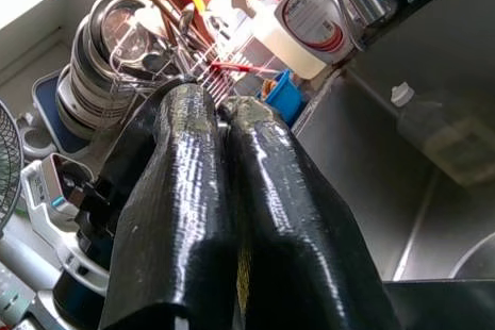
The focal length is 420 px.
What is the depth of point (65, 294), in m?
0.223
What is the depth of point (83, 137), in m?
1.129
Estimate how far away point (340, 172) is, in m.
0.573
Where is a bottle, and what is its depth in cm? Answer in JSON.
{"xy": [439, 126], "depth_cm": 54.7}
